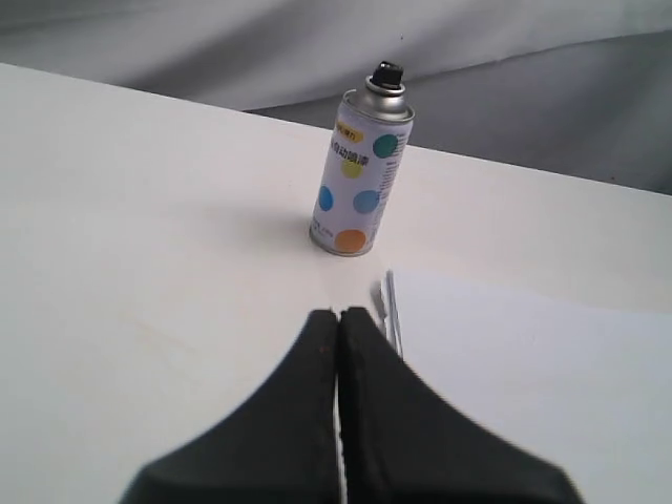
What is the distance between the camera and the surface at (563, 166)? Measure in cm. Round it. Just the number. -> 106
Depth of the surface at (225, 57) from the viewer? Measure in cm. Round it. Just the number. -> 86
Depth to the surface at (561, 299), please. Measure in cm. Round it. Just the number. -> 46
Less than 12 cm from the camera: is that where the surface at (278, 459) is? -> Yes.
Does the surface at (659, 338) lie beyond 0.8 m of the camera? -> No.
